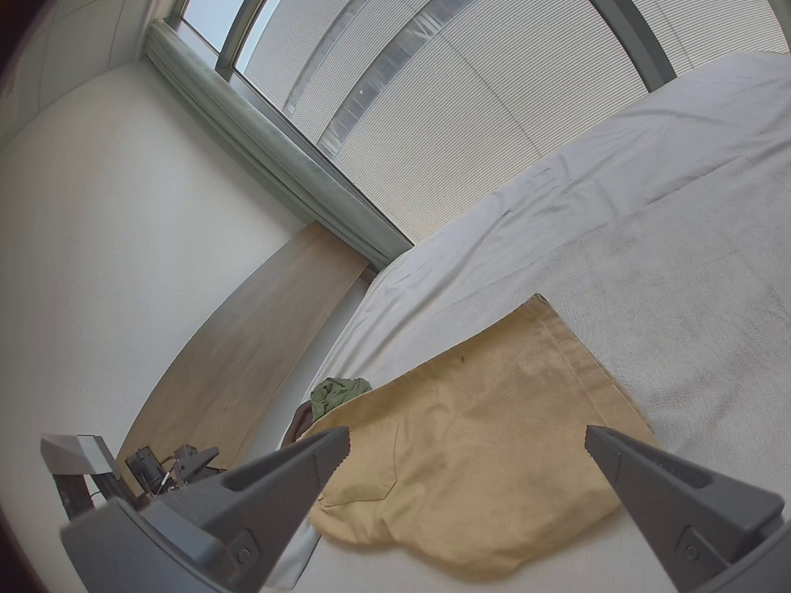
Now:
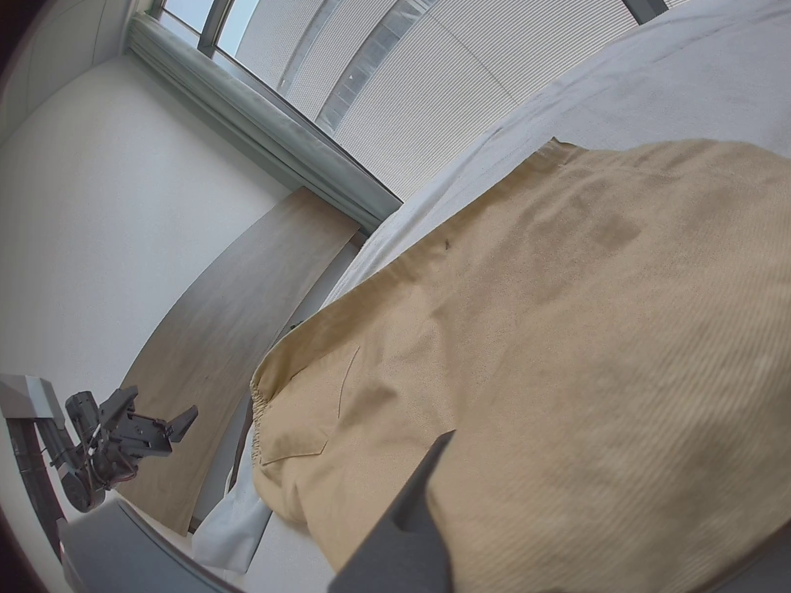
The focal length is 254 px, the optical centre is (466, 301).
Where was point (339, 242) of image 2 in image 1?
[350, 278]
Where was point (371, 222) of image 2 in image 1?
[380, 260]
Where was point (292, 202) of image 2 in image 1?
[306, 236]
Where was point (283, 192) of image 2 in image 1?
[297, 226]
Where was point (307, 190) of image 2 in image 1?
[320, 225]
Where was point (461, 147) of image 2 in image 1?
[468, 197]
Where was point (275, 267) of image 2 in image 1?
[290, 302]
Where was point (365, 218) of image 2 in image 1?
[373, 256]
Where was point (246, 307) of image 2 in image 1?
[263, 341]
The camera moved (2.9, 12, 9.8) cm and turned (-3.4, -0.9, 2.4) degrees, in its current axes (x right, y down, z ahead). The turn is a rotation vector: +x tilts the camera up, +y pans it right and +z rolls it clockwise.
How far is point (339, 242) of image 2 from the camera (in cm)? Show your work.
Same point in image 1: (350, 278)
Lens distortion: too large to triangulate
Estimated depth ≈ 116.7 cm
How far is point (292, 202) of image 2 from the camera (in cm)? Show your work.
Same point in image 1: (306, 236)
Lens distortion: too large to triangulate
Estimated depth ≈ 105.8 cm
